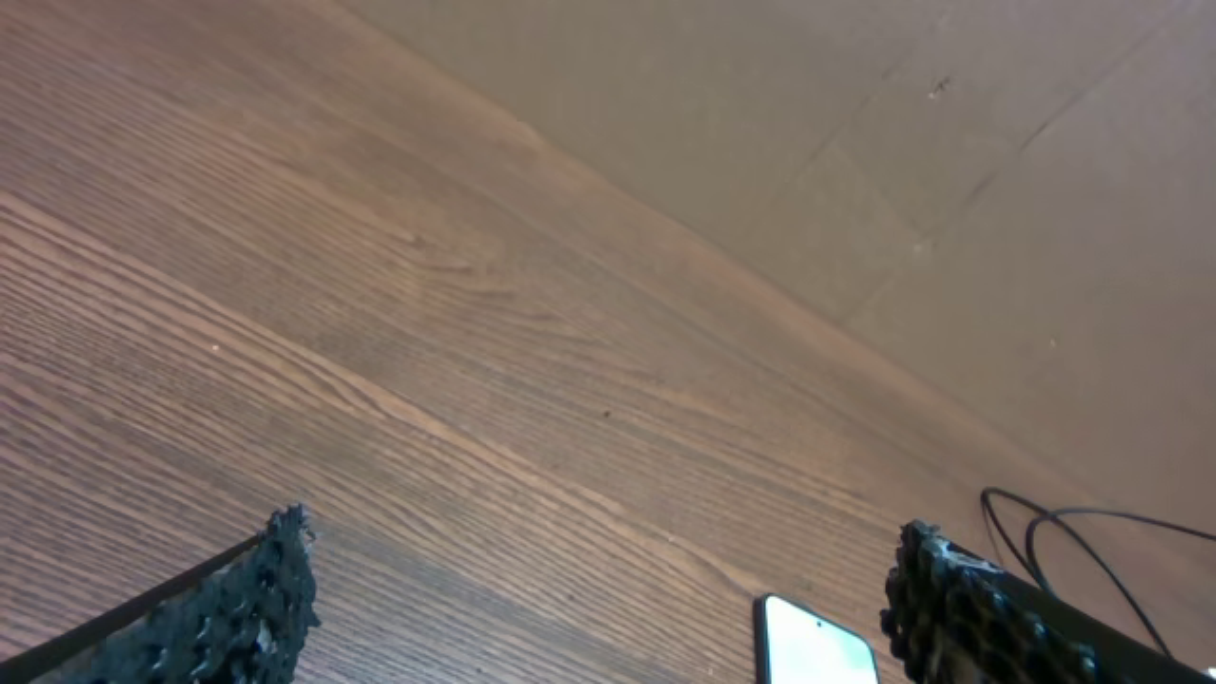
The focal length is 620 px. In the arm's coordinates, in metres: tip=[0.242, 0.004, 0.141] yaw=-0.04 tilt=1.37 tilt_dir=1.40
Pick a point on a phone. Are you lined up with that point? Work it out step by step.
Phone: at (808, 652)
Spot straight below the gripper: below the picture
Offset right in the picture ≈ 0.211 m
Offset up in the picture ≈ 0.086 m
Picture right, in the arm's axes = (cos(yaw), sin(yaw)) = (cos(-0.04), sin(-0.04)) = (0.999, -0.040)
Picture up, in the arm's axes = (-sin(yaw), cos(yaw)) = (0.040, 0.999)
Move = offset right * picture right + offset up * picture up = 0.211 * (0.999, -0.040) + 0.086 * (0.040, 0.999) = (0.214, 0.077) m
New position = tip + move = (0.242, 0.004) + (0.214, 0.077) = (0.456, 0.081) m
Length of the move = sqrt(0.214^2 + 0.077^2) = 0.227 m
Lined up (within 0.02 m)? 0.227 >= 0.02, so no
